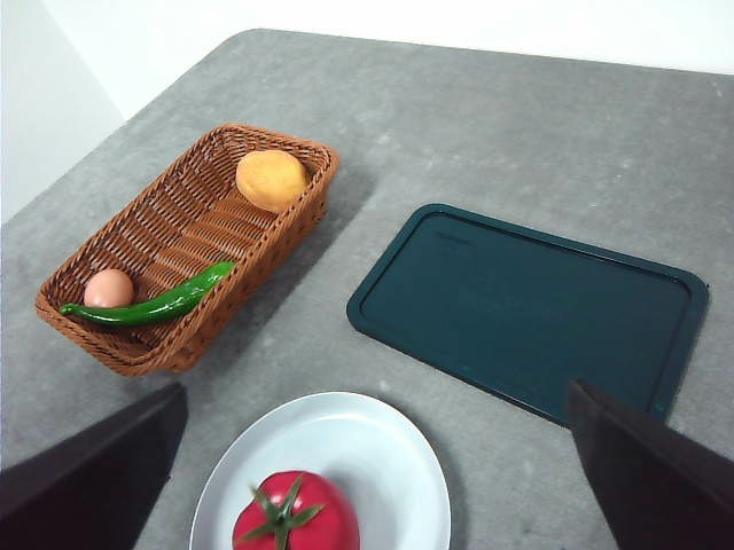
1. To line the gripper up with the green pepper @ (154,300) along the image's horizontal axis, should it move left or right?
left
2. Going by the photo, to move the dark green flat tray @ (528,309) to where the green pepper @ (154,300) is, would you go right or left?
left
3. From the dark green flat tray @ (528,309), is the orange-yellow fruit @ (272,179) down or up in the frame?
up
